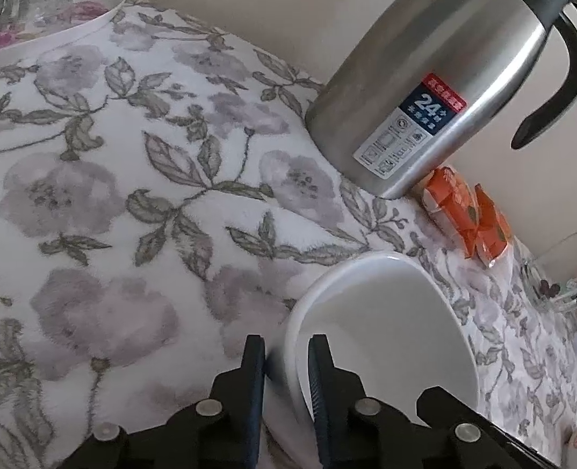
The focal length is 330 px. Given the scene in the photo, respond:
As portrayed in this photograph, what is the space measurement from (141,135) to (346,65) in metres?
0.171

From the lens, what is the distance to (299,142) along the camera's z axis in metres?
0.270

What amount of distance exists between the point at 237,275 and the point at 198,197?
53mm

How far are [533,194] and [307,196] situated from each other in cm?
43.3

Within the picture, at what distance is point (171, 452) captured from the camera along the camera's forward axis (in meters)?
0.057

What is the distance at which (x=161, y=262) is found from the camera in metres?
0.158

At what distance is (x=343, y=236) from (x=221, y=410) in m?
0.175

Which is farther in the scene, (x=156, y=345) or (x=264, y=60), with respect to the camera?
(x=264, y=60)

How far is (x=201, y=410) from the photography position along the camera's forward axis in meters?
0.073

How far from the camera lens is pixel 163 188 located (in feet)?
0.596

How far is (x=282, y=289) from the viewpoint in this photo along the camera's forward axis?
0.613ft

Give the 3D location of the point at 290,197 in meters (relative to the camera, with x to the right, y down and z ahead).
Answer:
(0.002, -0.026, 0.230)

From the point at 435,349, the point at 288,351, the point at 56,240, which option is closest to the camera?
the point at 288,351

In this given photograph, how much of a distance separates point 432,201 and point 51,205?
0.982 ft

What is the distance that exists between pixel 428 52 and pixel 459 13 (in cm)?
4.0

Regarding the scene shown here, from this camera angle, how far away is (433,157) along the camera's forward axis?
0.252m

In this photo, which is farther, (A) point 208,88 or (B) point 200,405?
(A) point 208,88

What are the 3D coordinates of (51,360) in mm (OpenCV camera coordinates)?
(-102, 51, 107)

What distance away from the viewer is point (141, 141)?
7.52 inches

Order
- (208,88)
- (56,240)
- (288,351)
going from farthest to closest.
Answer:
1. (208,88)
2. (56,240)
3. (288,351)

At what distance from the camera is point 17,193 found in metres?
0.133

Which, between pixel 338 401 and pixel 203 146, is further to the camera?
pixel 203 146

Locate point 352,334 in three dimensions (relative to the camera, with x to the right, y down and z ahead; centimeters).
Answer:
(3.6, 5.4, 17.3)
